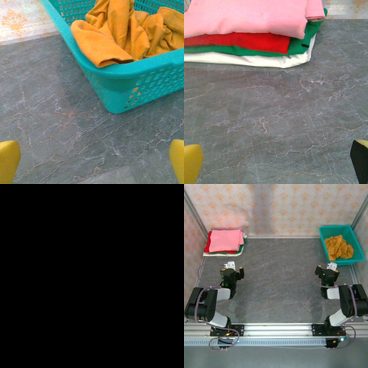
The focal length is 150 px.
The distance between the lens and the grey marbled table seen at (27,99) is 23 centimetres.
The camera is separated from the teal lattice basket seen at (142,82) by 14 centimetres.
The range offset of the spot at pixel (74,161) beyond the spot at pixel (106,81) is 3 centimetres.
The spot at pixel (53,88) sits 25 centimetres from the camera.
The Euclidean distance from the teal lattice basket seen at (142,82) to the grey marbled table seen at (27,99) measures 18 centimetres.
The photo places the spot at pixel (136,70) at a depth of 10 centimetres.
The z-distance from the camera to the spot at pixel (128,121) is 20 centimetres.
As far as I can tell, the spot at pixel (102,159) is 17 centimetres from the camera.
